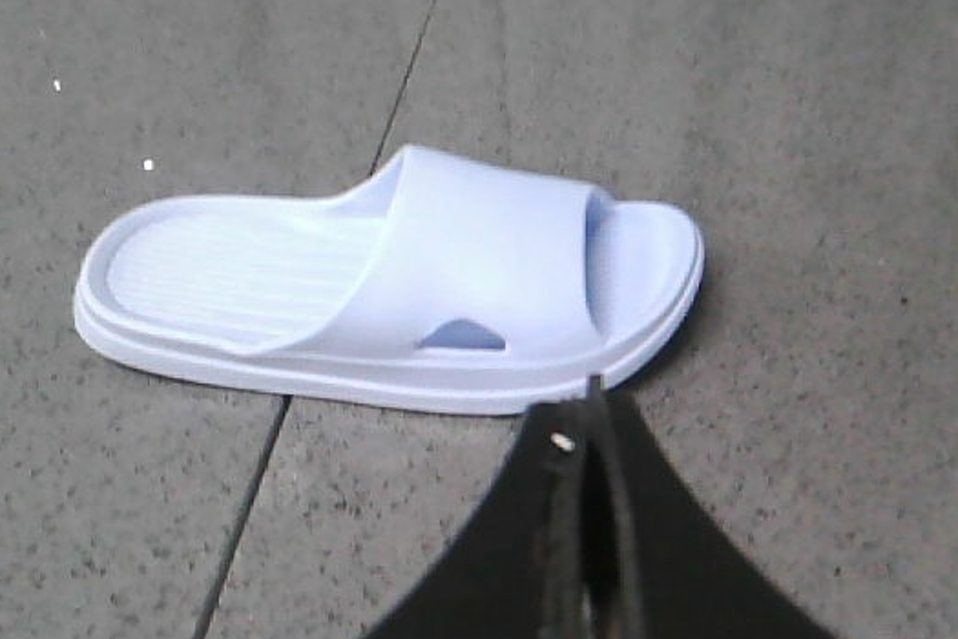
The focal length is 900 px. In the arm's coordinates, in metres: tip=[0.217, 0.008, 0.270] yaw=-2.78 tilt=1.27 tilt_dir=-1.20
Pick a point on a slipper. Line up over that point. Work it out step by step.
Slipper: at (455, 283)
Going straight down, the gripper lands: below the picture
Offset right in the picture ~ -0.047 m
Offset up in the picture ~ 0.161 m
Picture right, in the arm's axes = (cos(yaw), sin(yaw)) = (cos(-2.78), sin(-2.78)) = (-0.935, -0.354)
Picture up, in the arm's axes = (-sin(yaw), cos(yaw)) = (0.354, -0.935)
Move = offset right * picture right + offset up * picture up = -0.047 * (-0.935, -0.354) + 0.161 * (0.354, -0.935) = (0.101, -0.134) m
New position = tip + move = (0.217, 0.008) + (0.101, -0.134) = (0.318, -0.126) m
Distance to move = sqrt(0.101**2 + (-0.134)**2) = 0.168 m
Lined up before the move (within 0.02 m)? 0.168 >= 0.02, so no
